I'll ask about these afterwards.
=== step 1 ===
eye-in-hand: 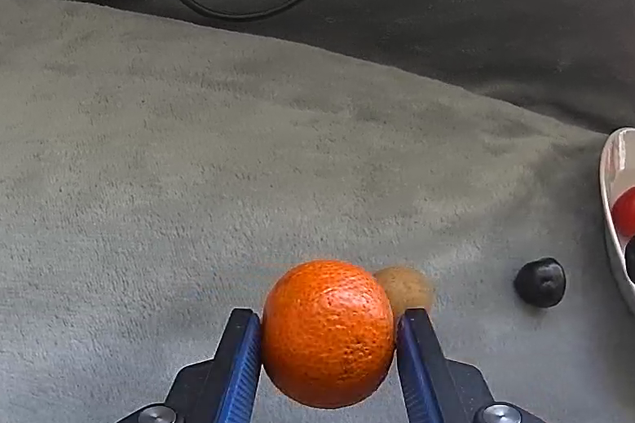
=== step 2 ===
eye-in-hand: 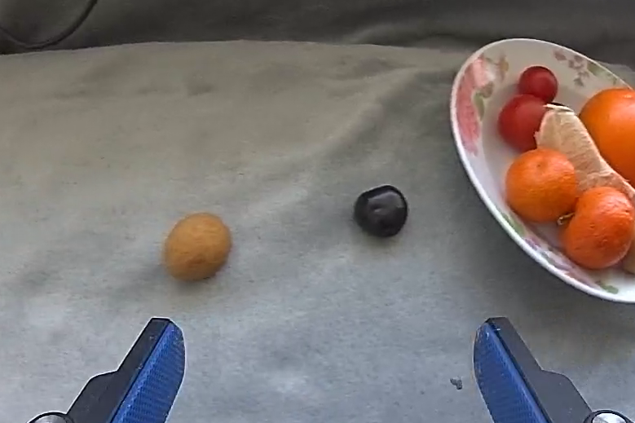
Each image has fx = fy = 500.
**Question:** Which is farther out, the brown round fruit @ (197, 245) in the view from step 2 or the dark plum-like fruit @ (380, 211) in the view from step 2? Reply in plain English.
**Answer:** As for the brown round fruit @ (197, 245) in the view from step 2 and the dark plum-like fruit @ (380, 211) in the view from step 2, the farther away is the dark plum-like fruit.

